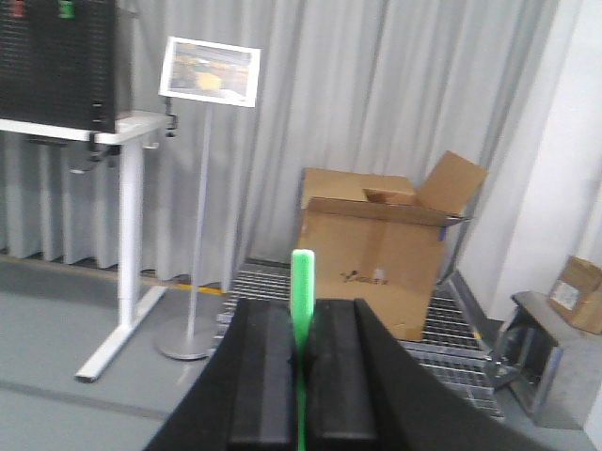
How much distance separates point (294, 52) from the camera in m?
2.002

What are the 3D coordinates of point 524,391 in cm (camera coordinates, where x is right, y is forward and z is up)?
(85.5, 179.4, -69.5)

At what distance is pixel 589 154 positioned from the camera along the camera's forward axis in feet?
6.179

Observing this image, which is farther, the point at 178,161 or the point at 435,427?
the point at 178,161

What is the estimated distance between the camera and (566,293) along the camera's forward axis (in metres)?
1.716

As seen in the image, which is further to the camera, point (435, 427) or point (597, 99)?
point (597, 99)

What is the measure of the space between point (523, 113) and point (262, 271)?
1313mm

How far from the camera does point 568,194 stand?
1.949 m

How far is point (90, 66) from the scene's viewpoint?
1339mm

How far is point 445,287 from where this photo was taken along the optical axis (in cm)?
217.6

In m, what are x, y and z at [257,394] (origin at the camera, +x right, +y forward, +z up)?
(-0.007, 0.077, -0.030)

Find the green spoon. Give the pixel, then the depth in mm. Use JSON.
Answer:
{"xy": [302, 282], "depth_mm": 104}

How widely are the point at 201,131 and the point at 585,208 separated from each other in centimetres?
166.8

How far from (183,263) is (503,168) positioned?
1.559 meters

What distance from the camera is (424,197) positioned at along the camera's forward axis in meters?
1.882

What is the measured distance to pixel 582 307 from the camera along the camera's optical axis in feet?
5.296

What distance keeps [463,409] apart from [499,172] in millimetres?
2185

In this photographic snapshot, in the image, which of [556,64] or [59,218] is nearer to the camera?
[556,64]
